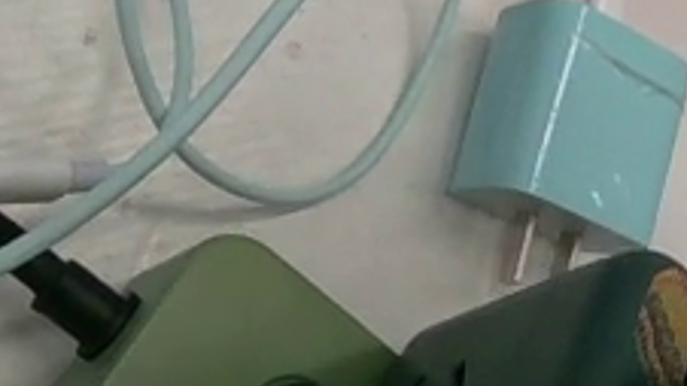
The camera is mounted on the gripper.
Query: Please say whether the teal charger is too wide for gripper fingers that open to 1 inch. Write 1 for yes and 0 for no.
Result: 1
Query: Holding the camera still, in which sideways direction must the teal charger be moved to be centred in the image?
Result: left
